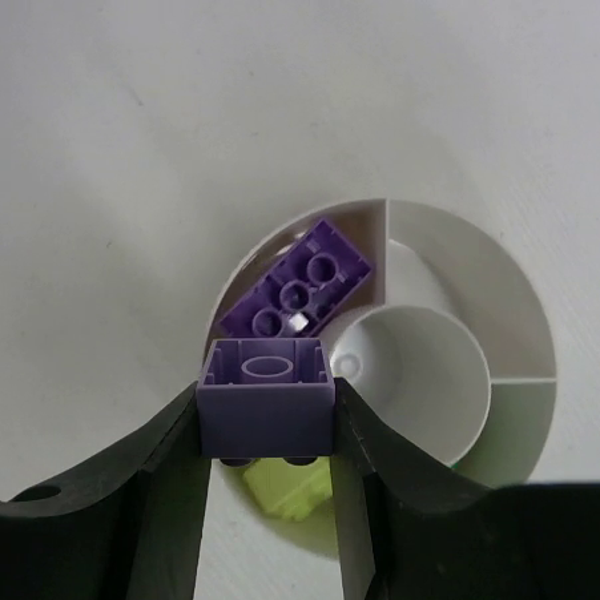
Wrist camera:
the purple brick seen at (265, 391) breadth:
3.2 cm
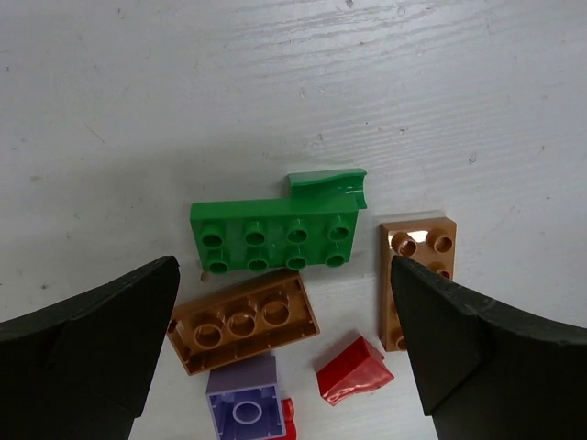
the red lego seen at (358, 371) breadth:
2.1 cm
